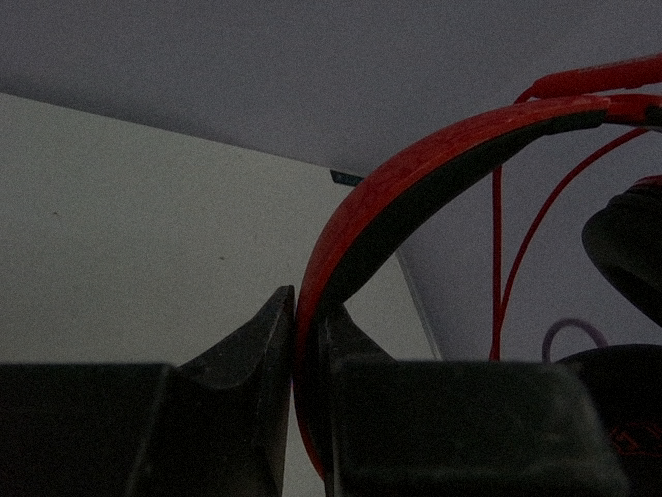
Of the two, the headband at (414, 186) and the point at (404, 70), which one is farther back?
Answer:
The point at (404, 70)
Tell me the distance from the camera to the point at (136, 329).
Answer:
46.4 centimetres
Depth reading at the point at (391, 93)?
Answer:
69.2 centimetres
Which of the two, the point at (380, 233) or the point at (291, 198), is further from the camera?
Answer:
The point at (291, 198)
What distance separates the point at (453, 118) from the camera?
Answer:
80.4 centimetres
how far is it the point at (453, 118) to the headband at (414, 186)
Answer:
78.2 centimetres
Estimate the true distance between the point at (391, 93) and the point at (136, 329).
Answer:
54.0 centimetres
